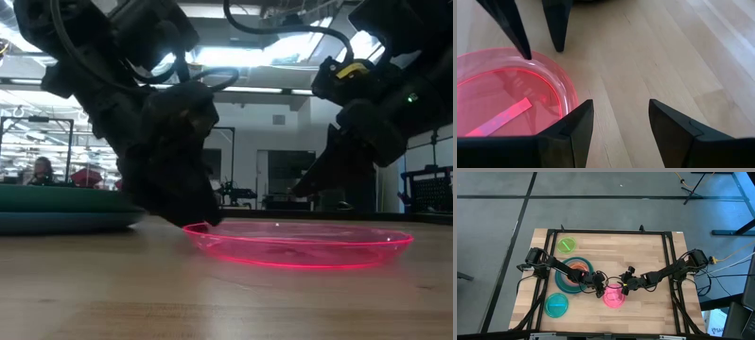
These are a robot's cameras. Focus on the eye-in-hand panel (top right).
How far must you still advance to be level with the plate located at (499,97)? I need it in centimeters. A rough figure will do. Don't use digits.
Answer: Four centimetres
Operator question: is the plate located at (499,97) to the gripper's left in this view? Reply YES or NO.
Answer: YES
